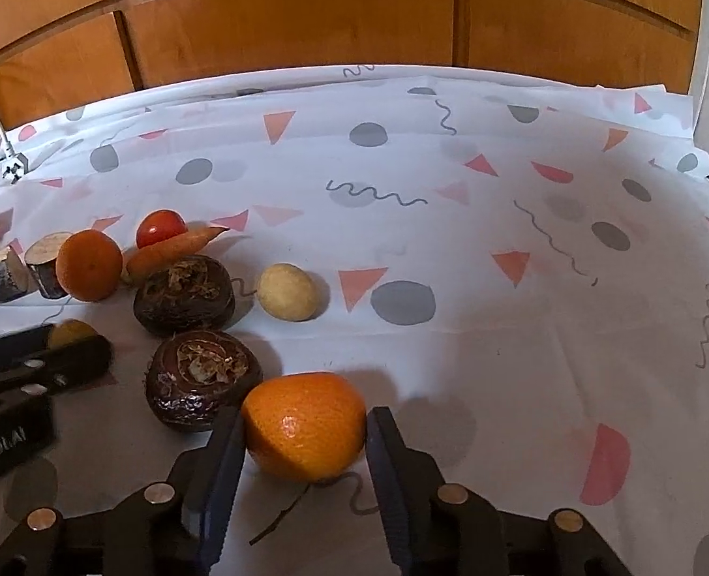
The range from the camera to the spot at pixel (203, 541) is 62 mm.
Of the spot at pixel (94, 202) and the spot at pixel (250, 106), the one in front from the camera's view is the spot at pixel (94, 202).
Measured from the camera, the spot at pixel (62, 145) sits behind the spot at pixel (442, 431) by 232 mm.
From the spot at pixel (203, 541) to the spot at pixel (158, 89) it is 467 mm.
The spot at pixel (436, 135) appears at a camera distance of 300 mm.
